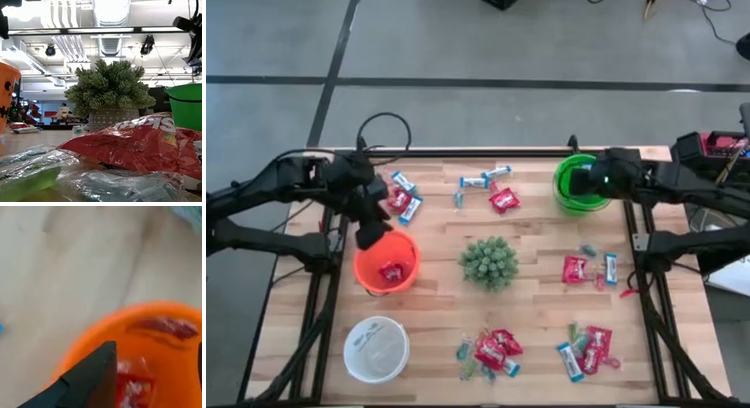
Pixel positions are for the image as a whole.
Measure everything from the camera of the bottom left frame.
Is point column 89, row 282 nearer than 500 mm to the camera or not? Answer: yes
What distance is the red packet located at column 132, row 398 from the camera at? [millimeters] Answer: roughly 315 mm
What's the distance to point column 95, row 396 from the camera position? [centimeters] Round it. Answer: roughly 7 cm
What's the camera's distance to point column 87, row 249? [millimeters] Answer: roughly 350 mm
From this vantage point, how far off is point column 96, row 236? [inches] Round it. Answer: roughly 14 in
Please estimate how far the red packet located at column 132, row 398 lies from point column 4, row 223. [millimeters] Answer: roughly 240 mm
